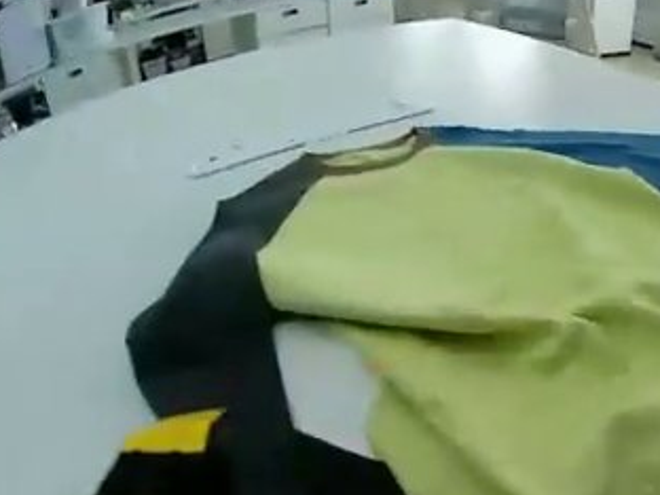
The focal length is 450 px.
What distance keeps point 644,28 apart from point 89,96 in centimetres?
516.6

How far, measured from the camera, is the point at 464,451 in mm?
170

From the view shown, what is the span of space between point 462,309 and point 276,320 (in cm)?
11.2

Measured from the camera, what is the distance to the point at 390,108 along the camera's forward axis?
53.4 centimetres

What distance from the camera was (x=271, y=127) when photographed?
0.530 meters

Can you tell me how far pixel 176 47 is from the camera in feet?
14.515

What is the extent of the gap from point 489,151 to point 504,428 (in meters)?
0.274

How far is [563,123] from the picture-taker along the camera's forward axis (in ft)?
1.470

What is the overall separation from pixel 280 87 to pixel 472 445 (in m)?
0.624

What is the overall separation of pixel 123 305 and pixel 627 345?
0.328 m

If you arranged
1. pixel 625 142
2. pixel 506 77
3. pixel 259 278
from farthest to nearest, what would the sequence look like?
pixel 506 77, pixel 625 142, pixel 259 278

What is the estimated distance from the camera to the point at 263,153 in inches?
18.61

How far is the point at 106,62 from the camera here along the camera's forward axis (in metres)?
1.938

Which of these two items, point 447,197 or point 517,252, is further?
point 447,197

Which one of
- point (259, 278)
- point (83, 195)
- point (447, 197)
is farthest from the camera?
point (83, 195)

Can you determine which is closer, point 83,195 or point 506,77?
point 83,195

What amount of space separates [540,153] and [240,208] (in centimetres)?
26.9

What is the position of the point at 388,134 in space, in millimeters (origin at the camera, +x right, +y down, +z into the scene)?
(61, -124, 475)

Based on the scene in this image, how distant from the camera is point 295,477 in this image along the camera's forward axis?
184 mm

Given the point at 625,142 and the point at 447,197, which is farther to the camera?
the point at 625,142

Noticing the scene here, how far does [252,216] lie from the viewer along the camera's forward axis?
1.196 feet

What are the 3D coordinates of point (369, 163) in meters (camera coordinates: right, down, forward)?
(0.035, -0.077, 0.408)

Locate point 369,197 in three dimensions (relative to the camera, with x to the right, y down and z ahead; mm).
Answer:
(31, -40, 360)
